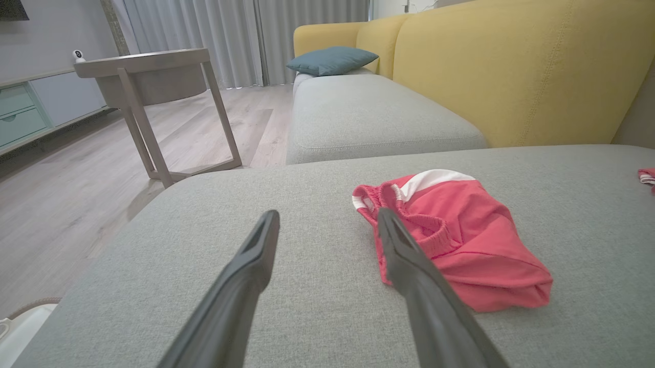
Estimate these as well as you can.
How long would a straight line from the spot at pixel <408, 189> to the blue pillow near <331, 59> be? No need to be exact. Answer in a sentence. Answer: Between the spot at pixel <408, 189> and the blue pillow near <331, 59>, the distance is 1.58m.
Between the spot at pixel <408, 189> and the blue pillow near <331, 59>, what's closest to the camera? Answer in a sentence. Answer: Checking the spot at pixel <408, 189> against the blue pillow near <331, 59>, the one with less depth is the spot at pixel <408, 189>.
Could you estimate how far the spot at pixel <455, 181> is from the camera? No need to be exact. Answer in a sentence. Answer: The distance between the lens and the spot at pixel <455, 181> is 0.29m.
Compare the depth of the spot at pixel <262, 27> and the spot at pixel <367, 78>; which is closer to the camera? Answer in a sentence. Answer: Between the spot at pixel <262, 27> and the spot at pixel <367, 78>, the one that comes first in depth is the spot at pixel <367, 78>.
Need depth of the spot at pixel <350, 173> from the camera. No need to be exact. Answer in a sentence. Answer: The spot at pixel <350, 173> appears at a camera distance of 0.43m.
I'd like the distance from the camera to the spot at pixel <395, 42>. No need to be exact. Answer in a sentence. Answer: From the viewpoint of this photo, the spot at pixel <395, 42> is 1.50m away.
